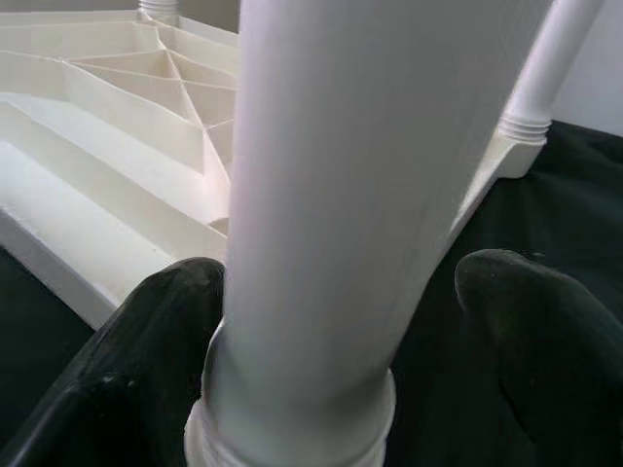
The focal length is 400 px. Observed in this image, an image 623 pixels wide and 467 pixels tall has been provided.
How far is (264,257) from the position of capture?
0.06 m

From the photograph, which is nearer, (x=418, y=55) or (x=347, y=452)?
(x=418, y=55)

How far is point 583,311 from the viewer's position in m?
0.07

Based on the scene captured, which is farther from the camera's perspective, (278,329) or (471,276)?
(471,276)

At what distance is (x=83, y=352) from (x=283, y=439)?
3.9cm

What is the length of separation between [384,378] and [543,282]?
35mm

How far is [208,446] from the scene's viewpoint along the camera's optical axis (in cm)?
8.2

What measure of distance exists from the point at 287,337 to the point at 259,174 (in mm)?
27

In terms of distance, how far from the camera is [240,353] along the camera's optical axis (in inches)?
2.82

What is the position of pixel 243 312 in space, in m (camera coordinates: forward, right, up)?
(0.068, -0.012, -0.015)

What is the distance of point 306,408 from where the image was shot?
71 mm

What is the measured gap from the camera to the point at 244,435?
76 mm

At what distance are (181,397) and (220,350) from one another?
0.040 ft

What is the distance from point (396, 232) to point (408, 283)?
0.01 m

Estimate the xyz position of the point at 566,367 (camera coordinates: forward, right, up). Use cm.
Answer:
(6.3, 4.1, -2.2)

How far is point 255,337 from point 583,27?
322 millimetres

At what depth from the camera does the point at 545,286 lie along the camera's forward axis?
7.2 cm

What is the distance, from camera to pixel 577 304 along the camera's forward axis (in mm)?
67

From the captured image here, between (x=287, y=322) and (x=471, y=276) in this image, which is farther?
(x=471, y=276)

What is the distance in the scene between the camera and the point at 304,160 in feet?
0.17

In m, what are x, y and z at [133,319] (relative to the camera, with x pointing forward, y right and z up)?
(0.064, -0.029, -0.015)
